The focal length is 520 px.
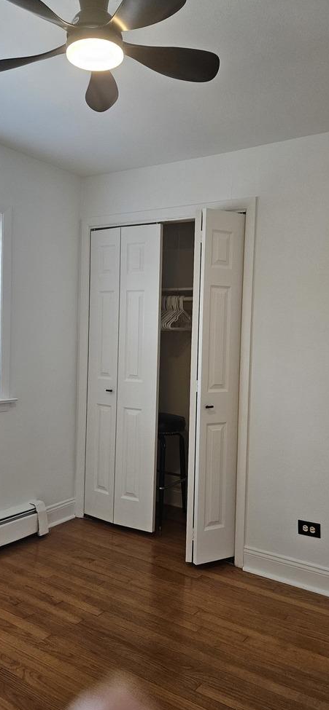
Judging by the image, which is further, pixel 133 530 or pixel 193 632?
pixel 133 530

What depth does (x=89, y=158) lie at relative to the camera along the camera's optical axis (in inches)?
139

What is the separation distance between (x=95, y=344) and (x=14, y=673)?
88.4 inches

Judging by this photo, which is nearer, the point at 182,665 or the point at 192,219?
the point at 182,665

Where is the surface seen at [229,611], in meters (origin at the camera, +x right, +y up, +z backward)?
(0.34, -1.34, -2.78)

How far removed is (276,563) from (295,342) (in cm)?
134

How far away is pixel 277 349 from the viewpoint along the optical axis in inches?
124

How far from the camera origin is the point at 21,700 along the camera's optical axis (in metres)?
2.06

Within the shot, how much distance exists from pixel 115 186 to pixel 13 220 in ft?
2.71

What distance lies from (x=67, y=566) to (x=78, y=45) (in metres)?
2.78

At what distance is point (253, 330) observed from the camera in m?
3.25

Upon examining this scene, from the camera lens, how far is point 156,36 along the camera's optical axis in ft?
6.64

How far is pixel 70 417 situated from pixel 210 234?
71.1 inches

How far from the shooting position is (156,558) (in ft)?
11.1

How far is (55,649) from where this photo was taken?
2.39 m

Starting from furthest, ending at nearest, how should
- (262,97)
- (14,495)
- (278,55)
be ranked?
(14,495) → (262,97) → (278,55)

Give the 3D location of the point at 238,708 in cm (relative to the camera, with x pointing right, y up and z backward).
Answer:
(28, -137, -206)

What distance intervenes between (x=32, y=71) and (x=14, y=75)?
113mm

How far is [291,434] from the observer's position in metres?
3.11

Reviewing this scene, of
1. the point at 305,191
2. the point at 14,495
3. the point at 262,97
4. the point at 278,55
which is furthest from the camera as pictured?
the point at 14,495

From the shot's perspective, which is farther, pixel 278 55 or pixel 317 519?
pixel 317 519

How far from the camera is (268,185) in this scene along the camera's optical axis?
3.17m

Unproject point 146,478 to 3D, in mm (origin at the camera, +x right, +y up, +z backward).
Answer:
(-128, -871, -3708)
